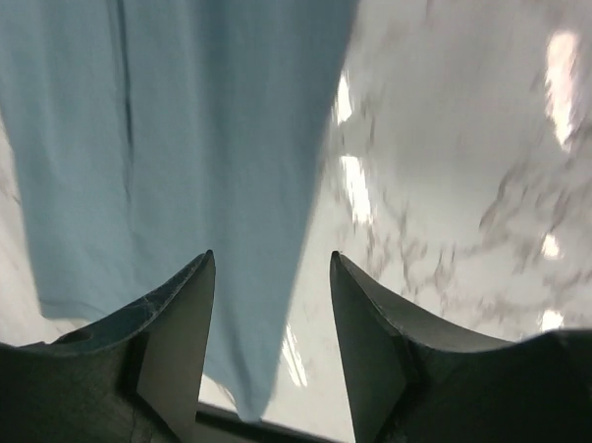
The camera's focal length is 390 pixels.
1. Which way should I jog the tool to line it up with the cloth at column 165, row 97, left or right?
left
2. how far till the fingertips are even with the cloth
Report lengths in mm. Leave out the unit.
106
